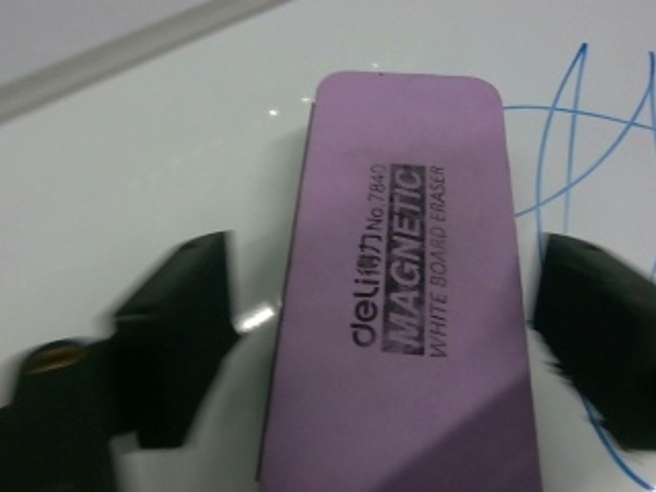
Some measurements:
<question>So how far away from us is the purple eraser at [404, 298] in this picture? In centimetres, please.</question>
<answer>around 8.3 cm</answer>
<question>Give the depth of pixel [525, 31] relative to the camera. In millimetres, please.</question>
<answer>around 169 mm</answer>
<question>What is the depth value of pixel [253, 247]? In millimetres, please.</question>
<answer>around 131 mm</answer>
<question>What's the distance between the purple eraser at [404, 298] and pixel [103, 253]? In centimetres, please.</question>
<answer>around 9.5 cm</answer>
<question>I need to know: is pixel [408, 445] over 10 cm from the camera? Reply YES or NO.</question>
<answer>NO</answer>
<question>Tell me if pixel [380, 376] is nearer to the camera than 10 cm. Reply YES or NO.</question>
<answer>YES</answer>
